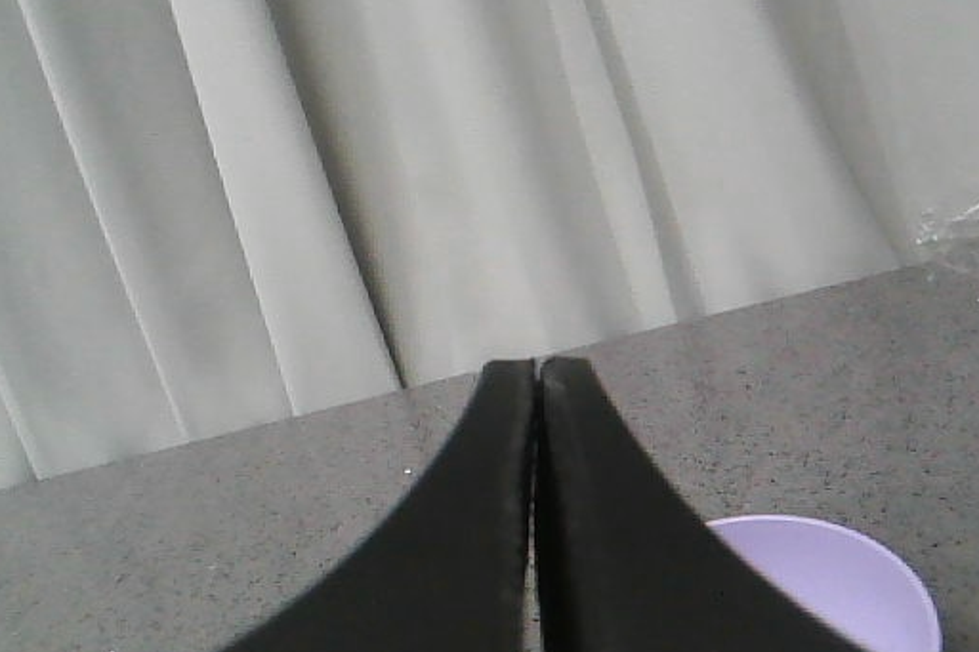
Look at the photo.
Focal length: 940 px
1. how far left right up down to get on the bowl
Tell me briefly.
125 mm right and 220 mm down to line up with the bowl.
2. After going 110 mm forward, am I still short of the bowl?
yes
